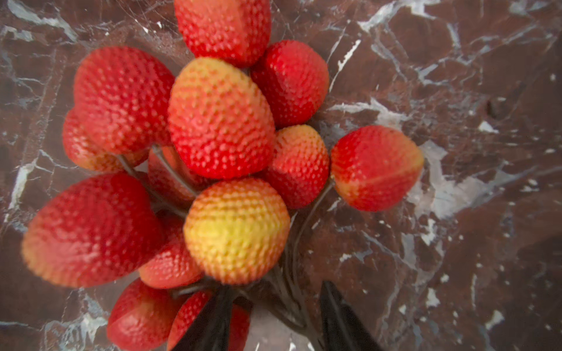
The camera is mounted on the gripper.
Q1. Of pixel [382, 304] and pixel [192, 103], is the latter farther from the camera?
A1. no

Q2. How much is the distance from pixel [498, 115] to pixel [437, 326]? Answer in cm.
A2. roughly 10.6 centimetres

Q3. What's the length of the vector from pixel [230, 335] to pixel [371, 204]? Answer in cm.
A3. roughly 8.6 centimetres

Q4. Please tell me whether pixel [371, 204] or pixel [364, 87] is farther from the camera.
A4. pixel [364, 87]

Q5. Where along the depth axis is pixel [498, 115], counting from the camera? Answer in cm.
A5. roughly 10.1 centimetres

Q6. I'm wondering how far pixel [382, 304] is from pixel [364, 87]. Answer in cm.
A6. roughly 11.2 centimetres

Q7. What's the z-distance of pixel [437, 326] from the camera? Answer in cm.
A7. roughly 10.1 centimetres

